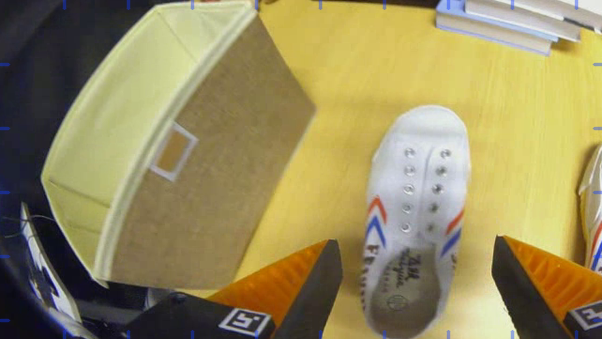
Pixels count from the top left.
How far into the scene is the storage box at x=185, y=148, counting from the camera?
223mm
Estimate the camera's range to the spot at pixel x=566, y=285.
73mm
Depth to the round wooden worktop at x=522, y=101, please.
265mm
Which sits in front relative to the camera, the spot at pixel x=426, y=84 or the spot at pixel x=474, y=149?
The spot at pixel x=474, y=149
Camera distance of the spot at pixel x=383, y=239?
217mm
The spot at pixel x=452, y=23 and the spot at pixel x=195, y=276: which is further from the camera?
The spot at pixel x=452, y=23
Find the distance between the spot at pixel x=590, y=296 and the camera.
60mm
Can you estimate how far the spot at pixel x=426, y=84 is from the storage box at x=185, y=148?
272mm
